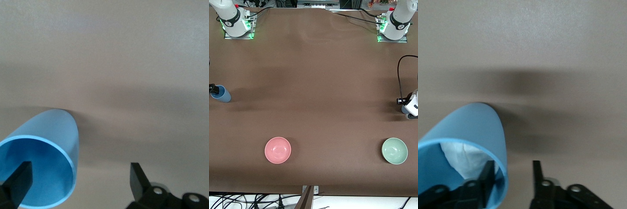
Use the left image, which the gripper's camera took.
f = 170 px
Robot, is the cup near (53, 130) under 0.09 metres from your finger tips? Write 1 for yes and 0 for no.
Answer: 1
